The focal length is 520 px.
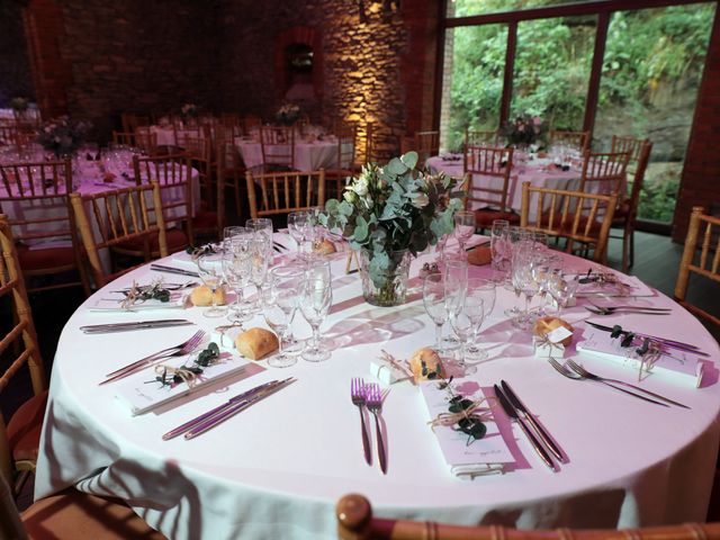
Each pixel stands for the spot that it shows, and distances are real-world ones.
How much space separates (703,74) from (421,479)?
18.5 feet

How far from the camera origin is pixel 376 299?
5.25ft

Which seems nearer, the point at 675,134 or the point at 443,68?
the point at 675,134

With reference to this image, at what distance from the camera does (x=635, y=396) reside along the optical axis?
1.12m

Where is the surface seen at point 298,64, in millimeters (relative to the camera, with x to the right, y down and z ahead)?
(-1075, -3598, 9188)

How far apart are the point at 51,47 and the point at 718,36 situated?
864 cm

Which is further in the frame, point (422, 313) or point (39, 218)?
point (39, 218)

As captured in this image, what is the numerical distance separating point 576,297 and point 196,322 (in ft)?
3.83

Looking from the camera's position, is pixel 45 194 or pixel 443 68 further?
pixel 443 68

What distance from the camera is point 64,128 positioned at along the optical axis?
3.99 m

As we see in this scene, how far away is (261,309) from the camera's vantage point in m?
1.55

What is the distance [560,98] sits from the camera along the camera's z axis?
6266 millimetres

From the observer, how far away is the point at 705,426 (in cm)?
102

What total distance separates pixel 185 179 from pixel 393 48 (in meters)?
4.64

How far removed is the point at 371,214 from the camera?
149 centimetres

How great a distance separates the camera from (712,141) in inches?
196

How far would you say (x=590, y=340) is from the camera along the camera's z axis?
1.34 m

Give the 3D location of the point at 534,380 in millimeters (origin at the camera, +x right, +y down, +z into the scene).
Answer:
(397, 251, 1189)

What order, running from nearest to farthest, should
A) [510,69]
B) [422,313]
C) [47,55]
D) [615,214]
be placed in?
[422,313], [615,214], [510,69], [47,55]

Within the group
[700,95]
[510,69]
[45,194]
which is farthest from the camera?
[510,69]

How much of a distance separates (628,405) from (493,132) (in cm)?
562

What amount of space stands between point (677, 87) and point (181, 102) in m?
8.07

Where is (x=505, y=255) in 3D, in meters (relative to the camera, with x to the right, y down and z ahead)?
(0.51, -0.05, 1.83)
